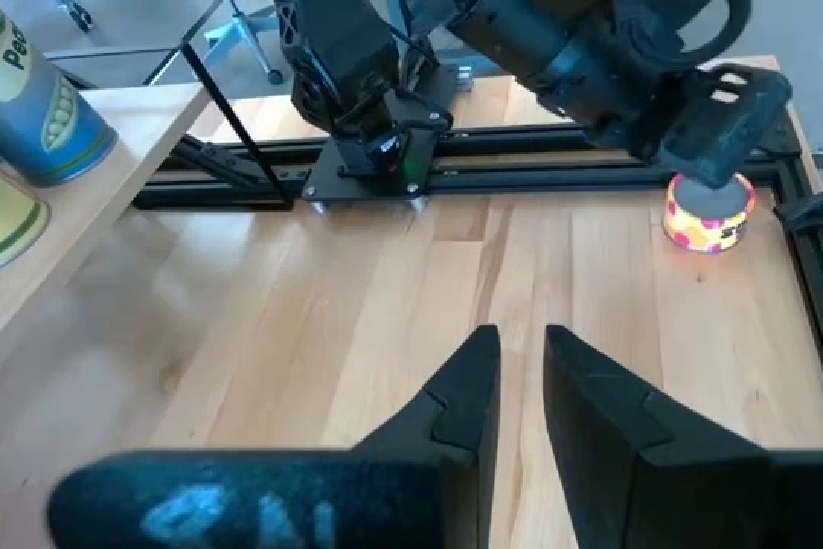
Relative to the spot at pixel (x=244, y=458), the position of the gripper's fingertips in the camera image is higher.
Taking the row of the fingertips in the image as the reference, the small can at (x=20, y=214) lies above it.
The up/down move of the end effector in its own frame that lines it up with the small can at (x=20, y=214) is 0.8 in down.
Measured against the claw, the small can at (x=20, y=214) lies left.
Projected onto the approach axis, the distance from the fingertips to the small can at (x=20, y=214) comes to 8.1 in.
